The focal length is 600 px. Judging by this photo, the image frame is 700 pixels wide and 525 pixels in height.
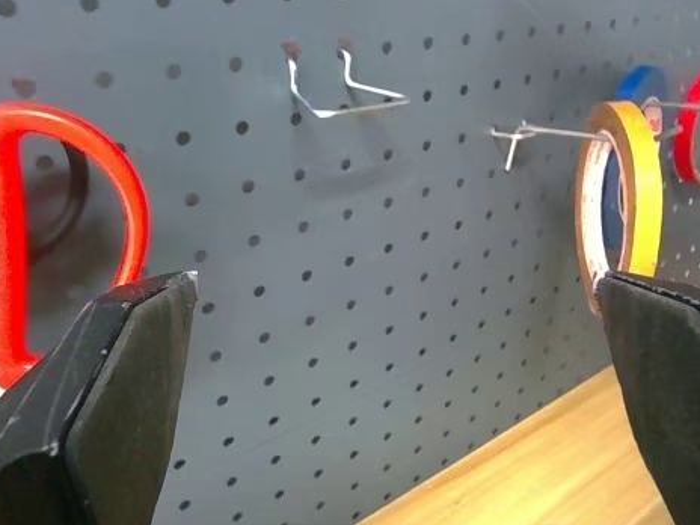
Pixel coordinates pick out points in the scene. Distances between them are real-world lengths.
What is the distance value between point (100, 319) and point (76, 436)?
1.9 centimetres

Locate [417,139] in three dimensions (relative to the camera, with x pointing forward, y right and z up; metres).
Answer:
(0.291, 0.033, 0.061)

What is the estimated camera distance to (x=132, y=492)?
7.5cm

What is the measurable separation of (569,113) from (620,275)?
274mm

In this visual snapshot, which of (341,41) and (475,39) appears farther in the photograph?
(475,39)

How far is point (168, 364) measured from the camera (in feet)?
0.298

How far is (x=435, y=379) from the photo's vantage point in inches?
14.23

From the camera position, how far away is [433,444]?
0.380 m

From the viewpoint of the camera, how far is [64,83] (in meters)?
0.195

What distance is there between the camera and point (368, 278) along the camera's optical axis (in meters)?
0.303

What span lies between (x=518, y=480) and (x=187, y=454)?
0.214m

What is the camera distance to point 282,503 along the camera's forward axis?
322 millimetres

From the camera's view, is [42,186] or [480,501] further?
[480,501]

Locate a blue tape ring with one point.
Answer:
[644, 85]

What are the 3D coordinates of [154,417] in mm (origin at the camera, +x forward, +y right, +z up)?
(83, -27, -22)

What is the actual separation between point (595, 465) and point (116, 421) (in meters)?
0.378

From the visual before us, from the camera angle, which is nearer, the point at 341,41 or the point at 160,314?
the point at 160,314

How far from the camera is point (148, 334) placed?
0.271 feet
